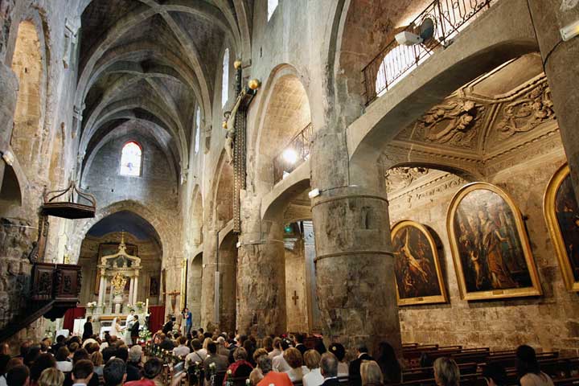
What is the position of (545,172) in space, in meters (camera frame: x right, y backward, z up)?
(5.34, -8.52, 0.43)

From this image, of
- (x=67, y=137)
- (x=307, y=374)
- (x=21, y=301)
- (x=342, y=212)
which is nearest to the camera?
(x=307, y=374)

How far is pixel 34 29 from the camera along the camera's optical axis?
26.1 feet

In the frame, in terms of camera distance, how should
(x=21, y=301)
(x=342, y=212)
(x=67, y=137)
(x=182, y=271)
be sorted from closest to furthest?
(x=342, y=212) < (x=21, y=301) < (x=67, y=137) < (x=182, y=271)

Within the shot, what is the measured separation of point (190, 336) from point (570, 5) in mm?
9351

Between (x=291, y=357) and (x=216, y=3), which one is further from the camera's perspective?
(x=216, y=3)

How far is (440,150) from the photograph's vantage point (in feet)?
30.3

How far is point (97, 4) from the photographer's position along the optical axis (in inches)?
638

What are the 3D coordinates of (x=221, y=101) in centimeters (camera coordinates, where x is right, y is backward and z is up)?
(-279, -1677, 374)

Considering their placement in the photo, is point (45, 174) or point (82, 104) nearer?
point (45, 174)

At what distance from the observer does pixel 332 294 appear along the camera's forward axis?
690cm

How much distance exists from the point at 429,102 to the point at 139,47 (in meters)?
16.5

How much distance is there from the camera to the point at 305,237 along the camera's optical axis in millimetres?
17016

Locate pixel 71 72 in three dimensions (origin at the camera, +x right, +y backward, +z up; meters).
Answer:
(-7.47, -14.05, 4.13)

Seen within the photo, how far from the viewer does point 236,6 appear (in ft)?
44.6

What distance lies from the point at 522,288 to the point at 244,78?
9.60 m

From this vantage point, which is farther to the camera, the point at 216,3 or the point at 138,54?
the point at 138,54

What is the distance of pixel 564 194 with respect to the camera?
7.68 metres

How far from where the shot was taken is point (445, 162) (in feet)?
30.6

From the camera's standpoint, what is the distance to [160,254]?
29203mm

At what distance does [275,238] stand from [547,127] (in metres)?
6.88

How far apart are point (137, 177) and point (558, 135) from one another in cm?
2274

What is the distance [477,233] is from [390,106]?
15.1 ft
